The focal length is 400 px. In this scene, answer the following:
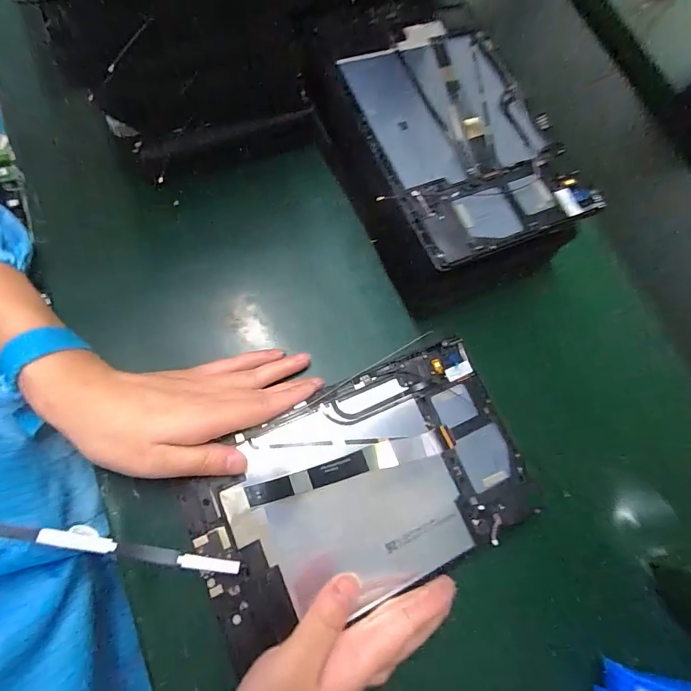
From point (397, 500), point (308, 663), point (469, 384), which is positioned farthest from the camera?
point (469, 384)

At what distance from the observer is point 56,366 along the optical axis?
242 mm

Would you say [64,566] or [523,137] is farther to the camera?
[523,137]

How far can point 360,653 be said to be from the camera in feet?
0.69

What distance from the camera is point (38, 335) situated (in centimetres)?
24.5

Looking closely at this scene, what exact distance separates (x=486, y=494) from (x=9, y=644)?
0.950 ft

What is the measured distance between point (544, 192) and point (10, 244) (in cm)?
39.2

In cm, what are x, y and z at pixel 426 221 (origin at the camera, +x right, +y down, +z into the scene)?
(5.7, -8.8, 28.2)

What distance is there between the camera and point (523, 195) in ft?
1.00

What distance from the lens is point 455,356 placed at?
0.32m

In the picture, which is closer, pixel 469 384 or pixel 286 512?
pixel 286 512

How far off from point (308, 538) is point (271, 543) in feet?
0.08

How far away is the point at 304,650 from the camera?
202mm

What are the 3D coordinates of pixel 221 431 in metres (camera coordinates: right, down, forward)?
(-0.079, 0.055, 0.253)

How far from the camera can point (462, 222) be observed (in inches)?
11.33

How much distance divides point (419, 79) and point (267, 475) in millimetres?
335

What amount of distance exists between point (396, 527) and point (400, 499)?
1.8 centimetres

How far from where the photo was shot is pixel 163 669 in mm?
244

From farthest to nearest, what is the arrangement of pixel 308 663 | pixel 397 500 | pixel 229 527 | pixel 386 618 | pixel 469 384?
pixel 469 384 > pixel 397 500 > pixel 229 527 > pixel 386 618 > pixel 308 663

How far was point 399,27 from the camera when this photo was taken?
34.3 centimetres

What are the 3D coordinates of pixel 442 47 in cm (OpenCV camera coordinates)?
(8.3, -25.5, 34.0)

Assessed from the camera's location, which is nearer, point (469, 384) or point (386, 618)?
point (386, 618)

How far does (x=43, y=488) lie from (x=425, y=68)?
42.1 centimetres
